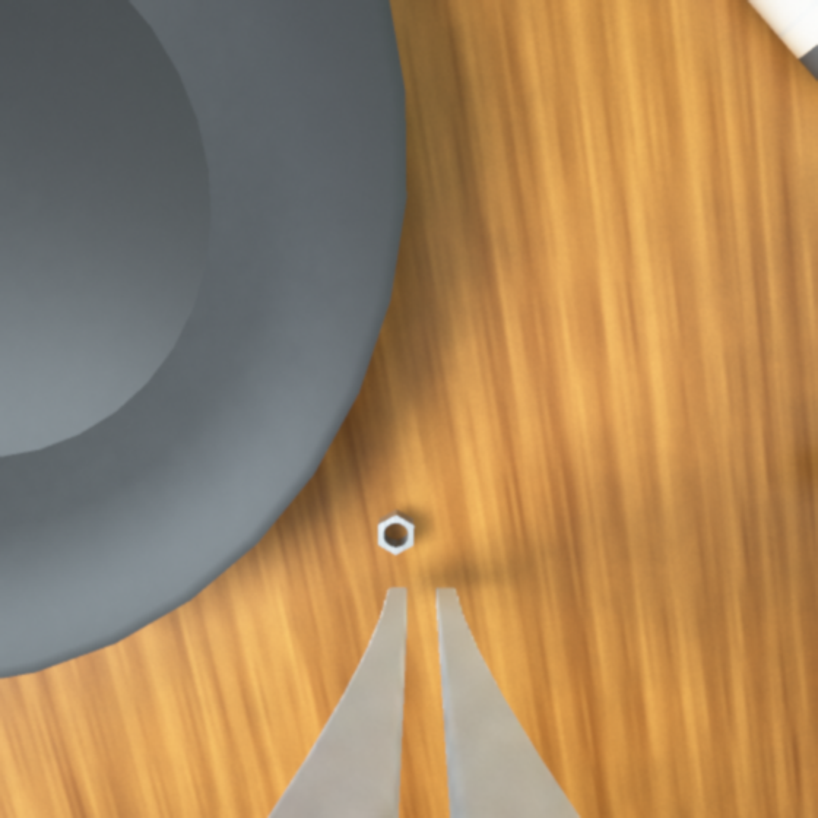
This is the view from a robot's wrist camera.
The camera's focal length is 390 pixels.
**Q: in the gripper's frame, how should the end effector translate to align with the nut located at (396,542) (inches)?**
0.3 in left and 0.5 in up

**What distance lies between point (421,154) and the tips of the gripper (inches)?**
~4.6 in

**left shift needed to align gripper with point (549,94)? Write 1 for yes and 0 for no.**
0

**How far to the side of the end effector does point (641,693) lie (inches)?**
2.6 in right

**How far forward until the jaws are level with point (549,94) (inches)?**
~0.4 in

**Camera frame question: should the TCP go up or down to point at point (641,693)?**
down

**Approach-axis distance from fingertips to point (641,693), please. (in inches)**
~0.4 in

